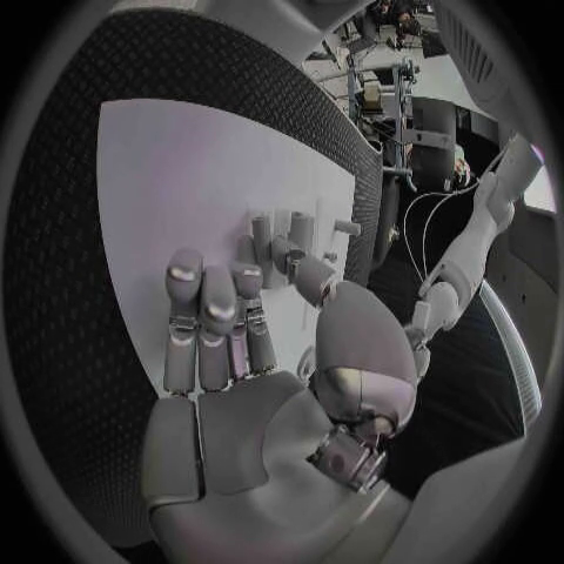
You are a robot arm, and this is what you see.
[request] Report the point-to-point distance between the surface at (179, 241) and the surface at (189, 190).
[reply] 30 mm.
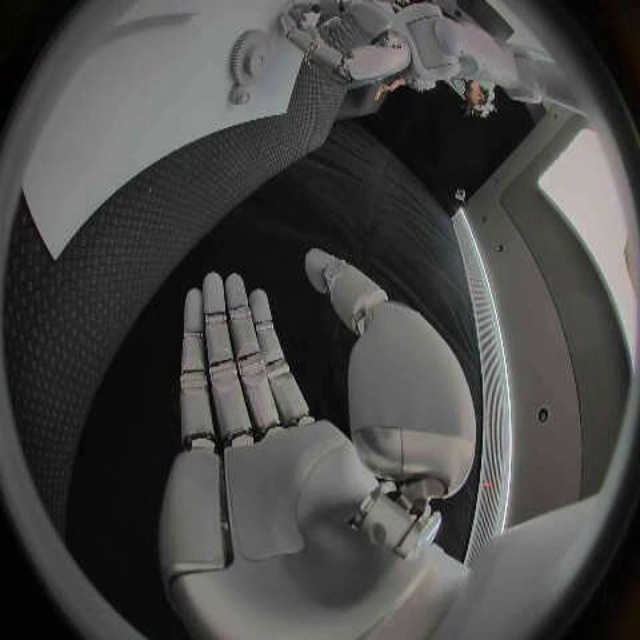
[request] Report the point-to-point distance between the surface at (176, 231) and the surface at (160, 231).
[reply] 31 mm.
